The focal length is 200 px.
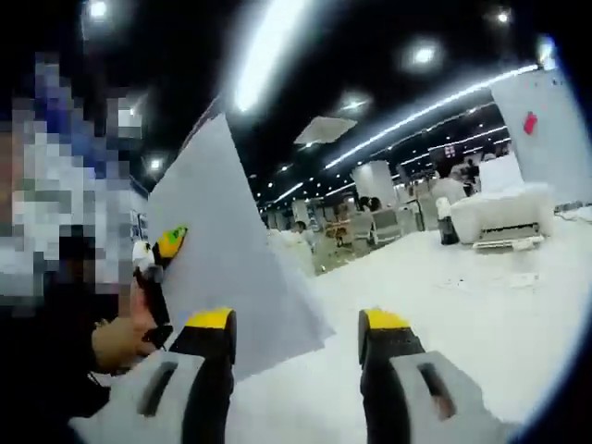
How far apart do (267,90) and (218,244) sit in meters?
2.64

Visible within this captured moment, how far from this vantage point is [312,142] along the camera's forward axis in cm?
354.1

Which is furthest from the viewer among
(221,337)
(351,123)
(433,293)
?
(351,123)

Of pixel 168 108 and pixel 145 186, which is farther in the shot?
pixel 145 186

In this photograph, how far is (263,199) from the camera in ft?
17.48

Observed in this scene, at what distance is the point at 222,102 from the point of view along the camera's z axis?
667mm

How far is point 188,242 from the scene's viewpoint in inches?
8.31

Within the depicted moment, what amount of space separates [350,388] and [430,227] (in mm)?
2308

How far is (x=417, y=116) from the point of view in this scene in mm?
2994

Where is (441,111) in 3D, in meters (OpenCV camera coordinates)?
(3.233, -2.530, 2.886)

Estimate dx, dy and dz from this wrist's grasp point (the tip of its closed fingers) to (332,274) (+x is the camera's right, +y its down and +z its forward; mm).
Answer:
(120, 129, 571)

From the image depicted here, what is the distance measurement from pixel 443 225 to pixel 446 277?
30.8cm

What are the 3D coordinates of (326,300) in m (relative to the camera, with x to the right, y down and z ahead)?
(0.076, 0.199, 0.481)

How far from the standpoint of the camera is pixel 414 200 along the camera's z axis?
9.735 feet

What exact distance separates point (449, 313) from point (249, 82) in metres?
2.47

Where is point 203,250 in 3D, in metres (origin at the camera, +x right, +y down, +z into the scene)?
(-0.103, 0.028, 0.197)

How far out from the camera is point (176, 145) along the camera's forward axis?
264.8 centimetres

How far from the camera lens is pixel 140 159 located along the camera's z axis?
8.272 feet

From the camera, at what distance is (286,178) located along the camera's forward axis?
5317mm

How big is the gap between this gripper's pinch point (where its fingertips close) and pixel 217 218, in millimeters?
133

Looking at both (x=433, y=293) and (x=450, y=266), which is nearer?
(x=433, y=293)

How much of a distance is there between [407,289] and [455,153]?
288.0 cm

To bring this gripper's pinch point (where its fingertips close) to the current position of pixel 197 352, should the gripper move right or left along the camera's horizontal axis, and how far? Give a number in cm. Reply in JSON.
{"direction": "left", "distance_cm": 5.5}

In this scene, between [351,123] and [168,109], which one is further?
[351,123]

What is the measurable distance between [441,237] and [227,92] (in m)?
1.04

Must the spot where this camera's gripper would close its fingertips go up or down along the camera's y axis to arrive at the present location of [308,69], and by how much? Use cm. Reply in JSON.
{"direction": "up", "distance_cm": 196.8}

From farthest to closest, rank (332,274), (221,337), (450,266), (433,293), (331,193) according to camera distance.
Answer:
(331,193) > (332,274) > (450,266) > (433,293) > (221,337)
